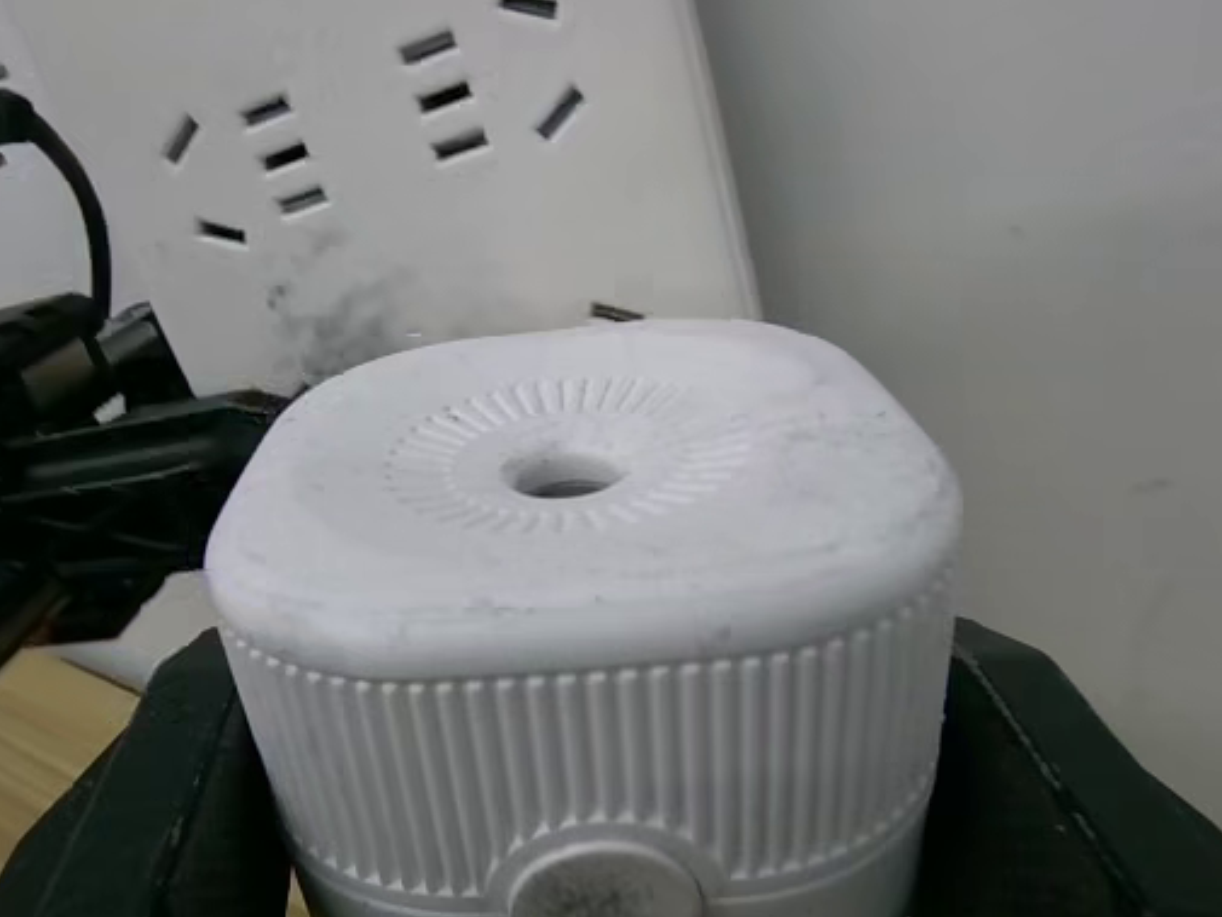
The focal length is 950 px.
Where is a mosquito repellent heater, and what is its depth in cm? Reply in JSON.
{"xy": [577, 673], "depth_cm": 5.9}
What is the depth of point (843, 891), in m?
0.07
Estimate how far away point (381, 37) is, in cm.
12.4
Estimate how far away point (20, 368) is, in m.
0.17
